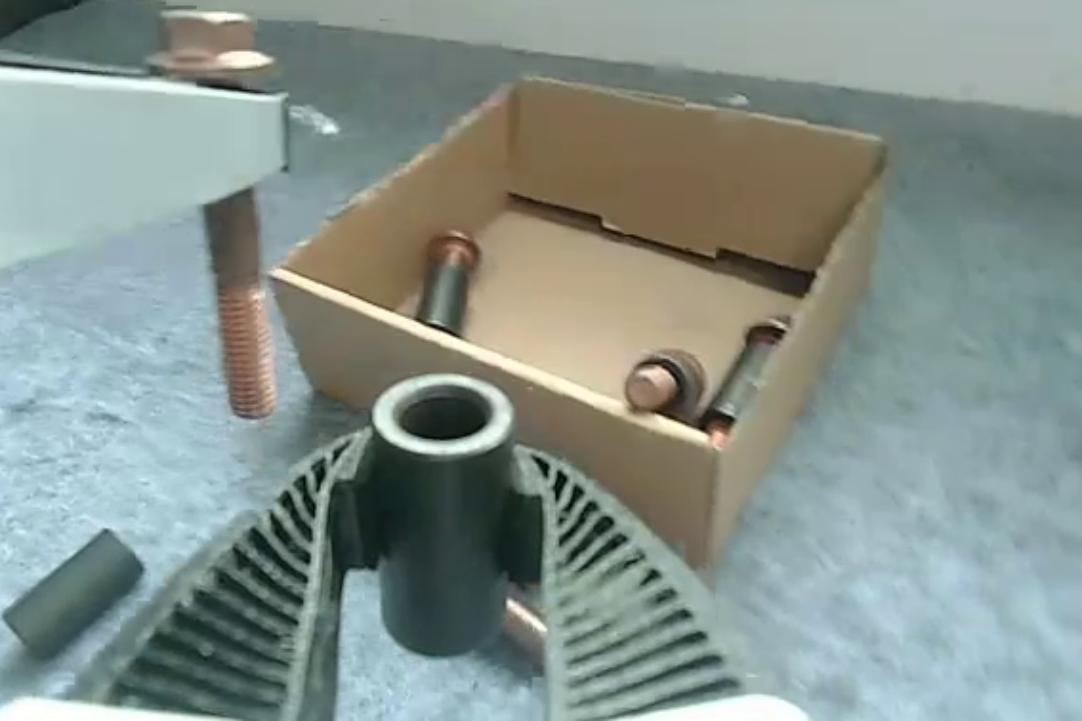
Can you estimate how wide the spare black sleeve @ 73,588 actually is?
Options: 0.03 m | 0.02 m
0.02 m
